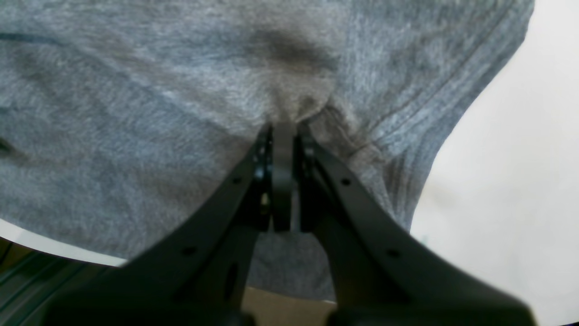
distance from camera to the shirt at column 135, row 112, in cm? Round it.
About 13 cm
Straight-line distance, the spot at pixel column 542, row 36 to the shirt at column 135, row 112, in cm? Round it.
About 22 cm
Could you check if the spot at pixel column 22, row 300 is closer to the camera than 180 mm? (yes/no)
No
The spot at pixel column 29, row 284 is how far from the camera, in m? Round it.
About 0.24 m
